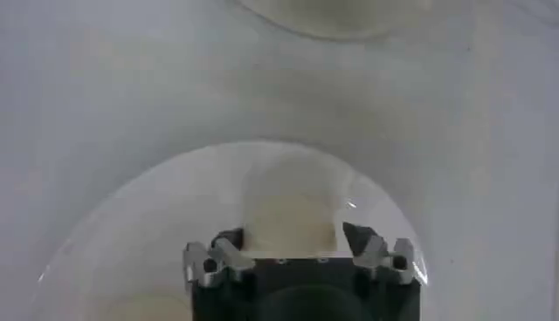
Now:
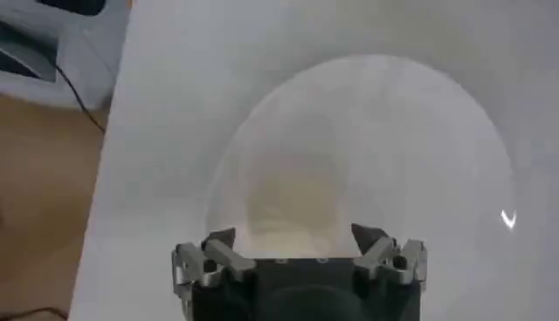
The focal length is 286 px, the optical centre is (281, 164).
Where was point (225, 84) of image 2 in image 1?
[51, 187]
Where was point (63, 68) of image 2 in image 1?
out of view
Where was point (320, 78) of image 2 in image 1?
[176, 166]
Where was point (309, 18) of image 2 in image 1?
[160, 94]
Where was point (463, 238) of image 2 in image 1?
out of view
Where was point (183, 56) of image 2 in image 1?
out of view
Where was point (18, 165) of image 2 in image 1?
out of view
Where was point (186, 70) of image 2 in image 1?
out of view
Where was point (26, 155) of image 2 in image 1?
out of view
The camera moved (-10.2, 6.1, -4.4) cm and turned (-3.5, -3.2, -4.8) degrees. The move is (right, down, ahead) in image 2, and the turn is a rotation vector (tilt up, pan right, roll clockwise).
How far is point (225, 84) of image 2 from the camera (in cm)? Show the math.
Same point in image 1: (51, 187)
Lens distortion: small
Corrected for the turn = (51, 187) rotated by (3.5, 3.2, 4.8) degrees = (76, 151)
Disparity in x = 76 - 225 = -149 px
Pixels from centre = 76 - 281 = -205 px
Depth = (focal length * move right - pixels from centre * move ahead) / disparity = (286 * (-10.2) - (-205) * (-4.4)) / (-149) = (-2917.2 - 902) / (-149) = -3819.2 / (-149) = 25.6 cm
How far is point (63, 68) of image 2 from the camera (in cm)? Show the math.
Same point in image 1: out of view, so can't triangulate
Depth ≈ 66.8 cm
